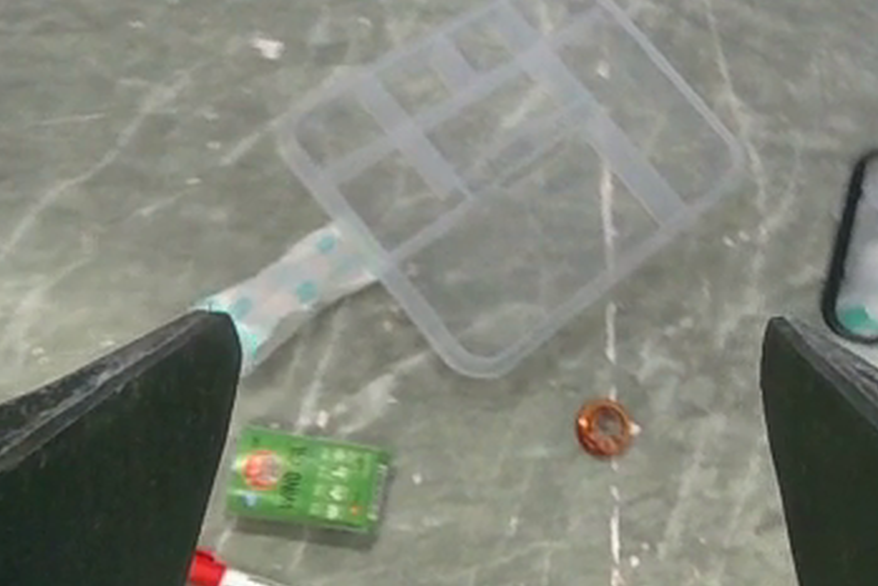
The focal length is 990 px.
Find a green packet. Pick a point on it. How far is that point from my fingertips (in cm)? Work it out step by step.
Where the fingertips would meet: pixel (543, 344), depth ≈ 14.9 cm
Green packet: pixel (290, 479), depth ≈ 39.3 cm
Ahead = object depth − fingertip depth = 39.3 − 14.9 = 24.4 cm
Right of the fingertips ≈ -9.9 cm
Down from the fingertips ≈ 8.5 cm
Distance = √(ahead² + right² + down²) = √(24.4² + (-9.9)² + 8.5²) = 27.7 cm
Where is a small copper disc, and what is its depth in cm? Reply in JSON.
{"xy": [602, 416], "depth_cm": 46.0}
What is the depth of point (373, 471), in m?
0.405
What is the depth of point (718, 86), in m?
0.570
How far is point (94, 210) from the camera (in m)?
0.435
